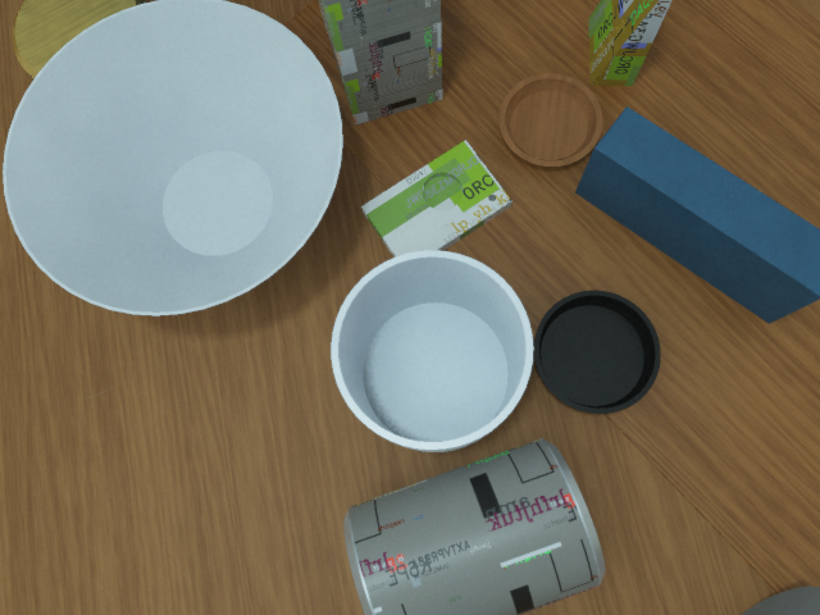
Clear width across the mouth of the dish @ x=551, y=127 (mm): 55
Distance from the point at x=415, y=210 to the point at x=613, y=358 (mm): 142
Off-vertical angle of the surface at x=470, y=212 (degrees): 90
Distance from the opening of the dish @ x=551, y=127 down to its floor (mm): 7
